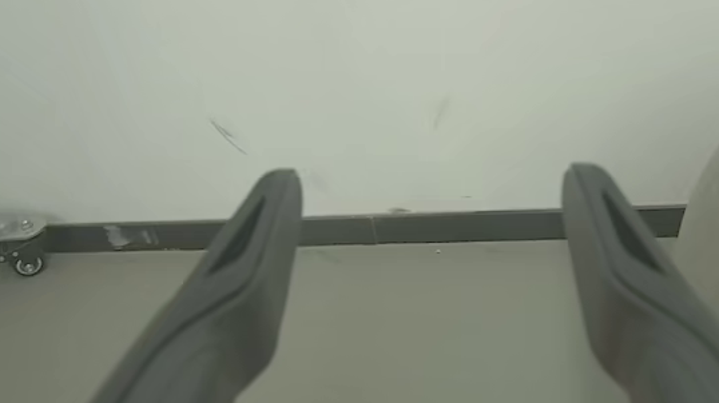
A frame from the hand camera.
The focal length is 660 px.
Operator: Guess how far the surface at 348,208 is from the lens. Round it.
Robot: 86 centimeters.
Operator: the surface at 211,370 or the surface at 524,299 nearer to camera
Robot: The surface at 211,370.
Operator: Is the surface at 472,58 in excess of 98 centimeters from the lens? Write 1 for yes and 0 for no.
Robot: 0
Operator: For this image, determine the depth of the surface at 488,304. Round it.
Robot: 76 centimeters.
